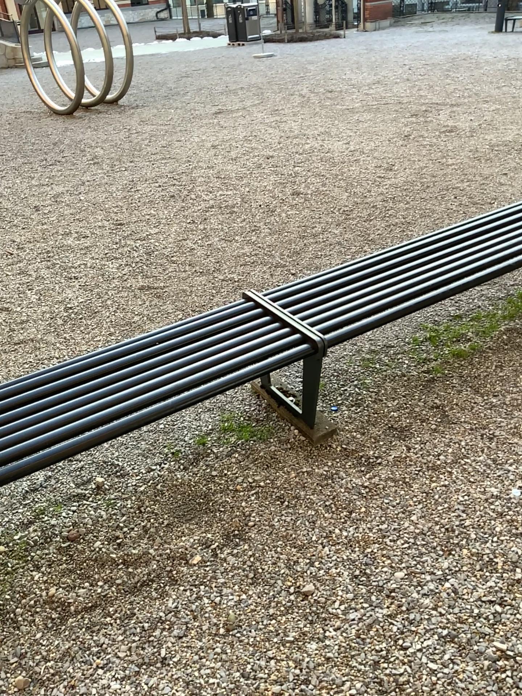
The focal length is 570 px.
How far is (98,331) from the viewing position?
129 inches

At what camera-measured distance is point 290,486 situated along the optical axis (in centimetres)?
212

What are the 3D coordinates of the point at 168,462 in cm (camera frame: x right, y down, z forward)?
(-36, 49, 229)

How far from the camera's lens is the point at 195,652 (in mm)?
1581

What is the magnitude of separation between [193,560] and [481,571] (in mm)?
892

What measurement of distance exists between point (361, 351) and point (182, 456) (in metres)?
1.08

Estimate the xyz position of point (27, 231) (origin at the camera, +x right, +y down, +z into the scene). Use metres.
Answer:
(-1.94, -0.91, 4.80)

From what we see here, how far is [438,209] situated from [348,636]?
3591 mm

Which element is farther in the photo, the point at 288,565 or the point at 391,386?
the point at 391,386

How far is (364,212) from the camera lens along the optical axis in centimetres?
456

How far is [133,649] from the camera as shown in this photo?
160cm

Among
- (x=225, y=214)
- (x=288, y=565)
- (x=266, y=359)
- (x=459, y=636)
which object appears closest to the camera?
(x=459, y=636)

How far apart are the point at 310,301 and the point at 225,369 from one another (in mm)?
541

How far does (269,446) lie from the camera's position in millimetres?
2334

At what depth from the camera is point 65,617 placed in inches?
67.4

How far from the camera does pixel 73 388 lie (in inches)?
76.5

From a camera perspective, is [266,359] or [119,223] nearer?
[266,359]

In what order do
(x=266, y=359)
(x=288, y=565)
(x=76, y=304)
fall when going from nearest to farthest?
1. (x=288, y=565)
2. (x=266, y=359)
3. (x=76, y=304)

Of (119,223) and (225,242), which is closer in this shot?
(225,242)

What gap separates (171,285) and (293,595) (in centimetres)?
241

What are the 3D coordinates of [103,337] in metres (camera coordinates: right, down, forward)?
(-0.89, -0.02, 3.25)

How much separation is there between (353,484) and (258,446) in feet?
1.42

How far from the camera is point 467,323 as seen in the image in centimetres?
294
